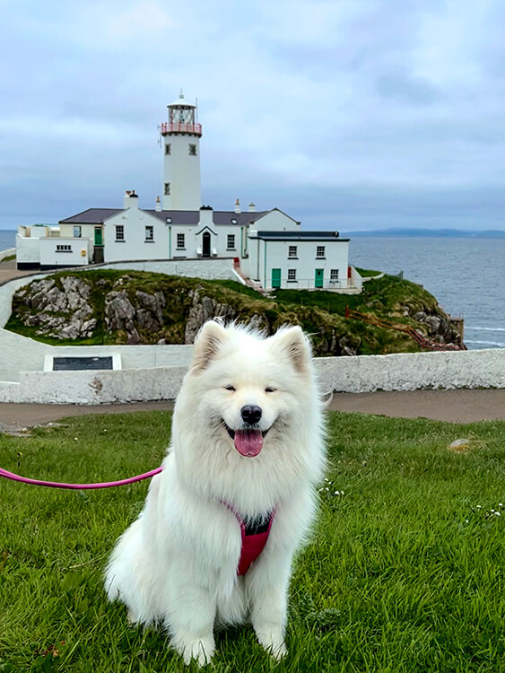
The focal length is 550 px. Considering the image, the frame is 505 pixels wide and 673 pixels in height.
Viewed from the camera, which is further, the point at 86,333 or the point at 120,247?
the point at 120,247

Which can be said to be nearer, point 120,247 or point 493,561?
point 493,561

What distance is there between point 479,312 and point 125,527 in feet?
248

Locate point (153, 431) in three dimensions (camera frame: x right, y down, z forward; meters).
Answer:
(-2.44, 2.34, 13.66)

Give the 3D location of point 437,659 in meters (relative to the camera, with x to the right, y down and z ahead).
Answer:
(0.94, 1.64, 2.81)

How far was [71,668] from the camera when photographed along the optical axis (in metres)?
2.59

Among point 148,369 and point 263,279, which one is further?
point 263,279

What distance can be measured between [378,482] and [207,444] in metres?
4.36

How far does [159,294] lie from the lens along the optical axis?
35.1 meters

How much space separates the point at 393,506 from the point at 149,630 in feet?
9.22

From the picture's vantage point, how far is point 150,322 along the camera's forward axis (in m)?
33.9

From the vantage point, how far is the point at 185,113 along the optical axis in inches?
2117

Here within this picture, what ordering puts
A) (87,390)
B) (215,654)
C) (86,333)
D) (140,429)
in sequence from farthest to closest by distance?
(86,333) > (87,390) > (140,429) > (215,654)

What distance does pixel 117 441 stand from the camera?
11.5 m

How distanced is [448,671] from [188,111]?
56.7 metres

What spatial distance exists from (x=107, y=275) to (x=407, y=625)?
120 ft

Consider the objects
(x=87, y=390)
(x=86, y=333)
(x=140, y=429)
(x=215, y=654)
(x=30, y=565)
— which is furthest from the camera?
(x=86, y=333)

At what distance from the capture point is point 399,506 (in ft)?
16.6

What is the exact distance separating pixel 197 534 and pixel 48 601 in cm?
106

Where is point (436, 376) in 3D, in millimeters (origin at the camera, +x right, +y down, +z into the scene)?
(7129, 1547, 21422)

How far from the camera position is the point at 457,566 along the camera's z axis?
3.73m

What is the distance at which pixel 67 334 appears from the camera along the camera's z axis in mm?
32375

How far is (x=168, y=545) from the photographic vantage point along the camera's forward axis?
2805 millimetres
